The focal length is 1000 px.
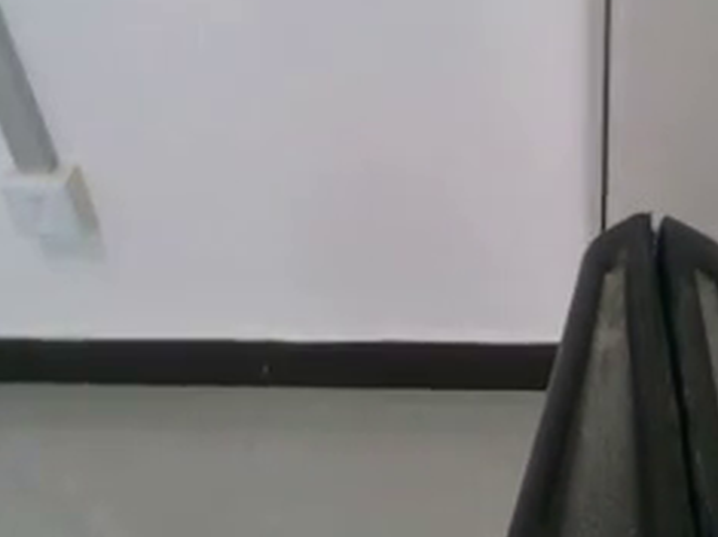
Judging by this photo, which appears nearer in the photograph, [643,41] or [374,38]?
[643,41]

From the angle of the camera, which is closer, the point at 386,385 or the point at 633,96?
the point at 633,96

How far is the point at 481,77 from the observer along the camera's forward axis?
882 mm

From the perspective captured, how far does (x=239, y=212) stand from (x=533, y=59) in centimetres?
33.2

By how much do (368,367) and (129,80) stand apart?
380mm

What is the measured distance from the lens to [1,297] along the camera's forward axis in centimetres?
115.1

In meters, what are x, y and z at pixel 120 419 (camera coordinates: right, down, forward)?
(-0.250, 0.164, 1.162)

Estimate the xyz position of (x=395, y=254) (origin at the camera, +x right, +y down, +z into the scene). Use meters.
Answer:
(0.039, -0.014, 1.023)

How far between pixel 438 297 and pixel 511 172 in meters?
0.174

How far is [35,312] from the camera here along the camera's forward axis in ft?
3.786

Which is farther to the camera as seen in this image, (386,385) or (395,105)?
(386,385)

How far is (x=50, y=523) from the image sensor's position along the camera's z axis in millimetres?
1075

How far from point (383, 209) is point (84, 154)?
0.280 metres

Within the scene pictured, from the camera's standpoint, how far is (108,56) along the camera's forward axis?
94.2 cm

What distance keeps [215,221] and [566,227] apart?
0.343m

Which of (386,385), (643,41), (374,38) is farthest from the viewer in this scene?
(386,385)

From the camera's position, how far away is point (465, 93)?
0.893 metres

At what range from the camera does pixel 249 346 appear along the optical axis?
1125 millimetres

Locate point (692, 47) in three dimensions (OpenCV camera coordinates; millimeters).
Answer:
(189, -128, 553)

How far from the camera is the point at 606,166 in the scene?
0.606 m

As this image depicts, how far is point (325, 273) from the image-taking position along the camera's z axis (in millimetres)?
1053

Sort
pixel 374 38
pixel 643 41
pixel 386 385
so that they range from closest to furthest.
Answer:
pixel 643 41
pixel 374 38
pixel 386 385

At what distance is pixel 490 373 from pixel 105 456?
41.1 cm
